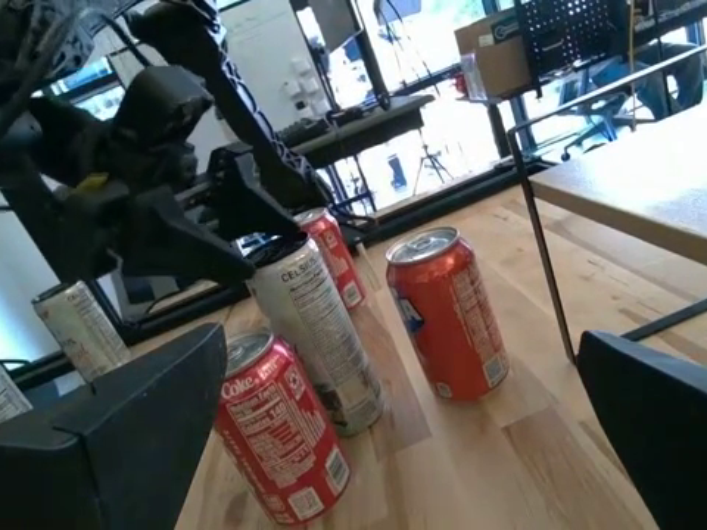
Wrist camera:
Which lies at a shorter distance from the camera: the point at <603, 415> or the point at <467, 327>?
The point at <603, 415>.
Give the depth of the point at <467, 30> relative to the camera. Report lengths in centimeters. A rough figure will do. Write numbers in words.
Two hundred forty-two centimetres.
Depth to the point at <648, 130>, please. Report lengths in centimeters. A rough figure will do. Write numbers in words.
Thirty centimetres.
Say the depth of the point at <323, 159>. Report lengths in centimeters. A rough figure will do. Write numbers in words.
One hundred fifteen centimetres.
Depth reading at the point at <503, 445> (centimeters)? A rough figure will do. Write numbers in words.
Thirty-one centimetres.
Give me the depth of the point at <538, 184>. Report lengths in centimeters. A rough figure will do. Write numbers in words.
Twenty-nine centimetres.
